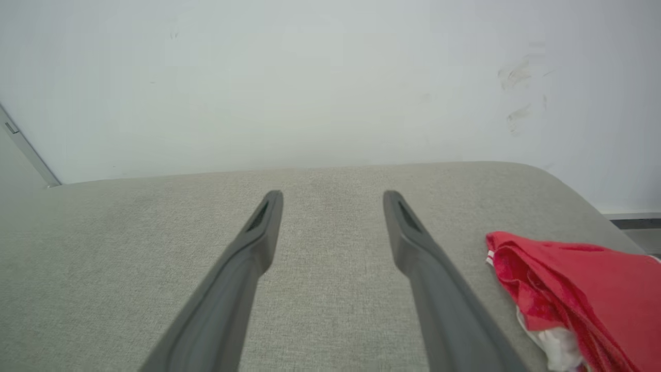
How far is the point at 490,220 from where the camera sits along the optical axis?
1.017 ft

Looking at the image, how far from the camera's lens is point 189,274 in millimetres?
277

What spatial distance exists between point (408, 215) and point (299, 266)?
0.677 ft

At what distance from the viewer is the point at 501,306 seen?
22.0 cm

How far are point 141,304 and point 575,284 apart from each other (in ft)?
1.250

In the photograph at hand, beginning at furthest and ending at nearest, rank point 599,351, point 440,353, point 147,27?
point 147,27 → point 599,351 → point 440,353

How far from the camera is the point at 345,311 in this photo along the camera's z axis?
0.228 metres

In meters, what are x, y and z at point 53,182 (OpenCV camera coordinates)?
(-0.956, 0.002, 0.829)

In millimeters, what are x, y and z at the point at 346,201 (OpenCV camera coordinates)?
(24, 28, 365)

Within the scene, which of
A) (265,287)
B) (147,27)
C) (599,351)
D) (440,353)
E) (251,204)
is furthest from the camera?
(147,27)

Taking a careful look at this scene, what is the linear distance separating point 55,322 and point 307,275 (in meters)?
0.266

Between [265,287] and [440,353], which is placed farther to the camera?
[265,287]

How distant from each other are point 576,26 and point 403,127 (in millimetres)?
375

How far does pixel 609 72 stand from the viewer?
1.606 ft

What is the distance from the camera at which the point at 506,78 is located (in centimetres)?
52.4

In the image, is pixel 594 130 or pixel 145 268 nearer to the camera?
pixel 145 268

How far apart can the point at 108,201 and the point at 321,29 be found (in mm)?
521

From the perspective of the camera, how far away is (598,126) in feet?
1.802

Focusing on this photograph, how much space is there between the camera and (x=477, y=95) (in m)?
0.548

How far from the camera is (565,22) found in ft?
1.502

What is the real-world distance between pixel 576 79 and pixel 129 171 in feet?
3.903

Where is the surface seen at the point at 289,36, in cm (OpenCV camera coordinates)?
(-8.3, -30.5, 52.6)
